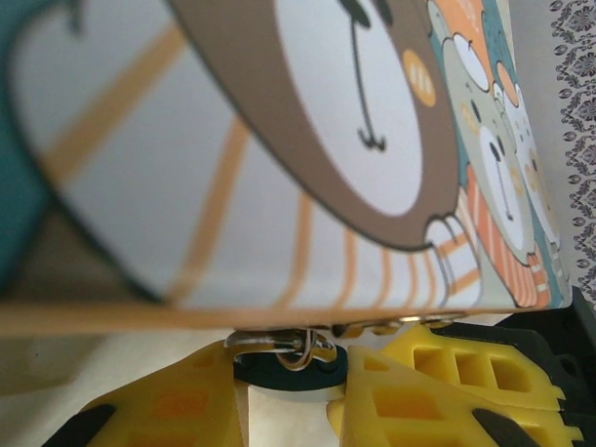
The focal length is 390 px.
(1) Give me the depth of the spot at (292, 440).
Solution: approximately 5.9 inches
(2) How far into the scene is the spot at (562, 90), counting from the camera?
Solution: approximately 21.1 inches
(3) I wonder if the spot at (408, 380) is further away from the camera than the spot at (431, 345).
Solution: no
(4) For this image, determine the depth of the spot at (276, 391).
Solution: approximately 3.2 inches
(5) I want to know how far the spot at (327, 344) is from the camera.
Solution: approximately 3.2 inches
(6) How far is the spot at (509, 297) from where the picture was taken?
Solution: approximately 3.6 inches
